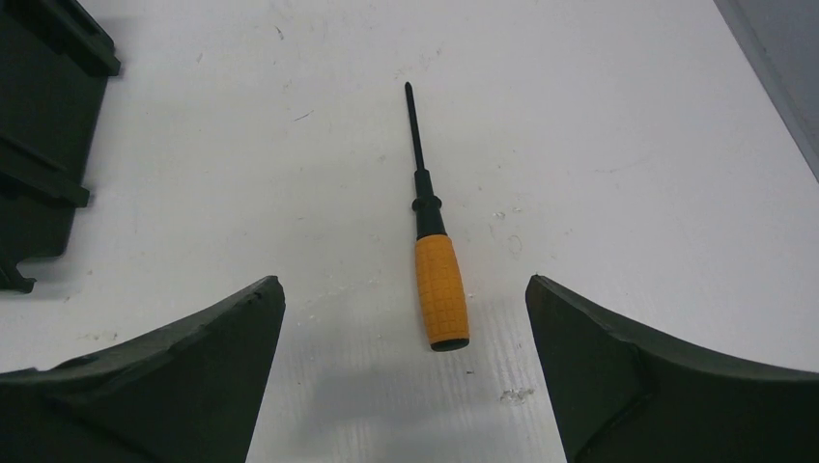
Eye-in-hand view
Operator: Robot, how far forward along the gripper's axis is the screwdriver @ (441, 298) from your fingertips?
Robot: ~2.2 cm.
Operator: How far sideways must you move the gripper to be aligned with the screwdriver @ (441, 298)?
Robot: Right by 1.6 cm.
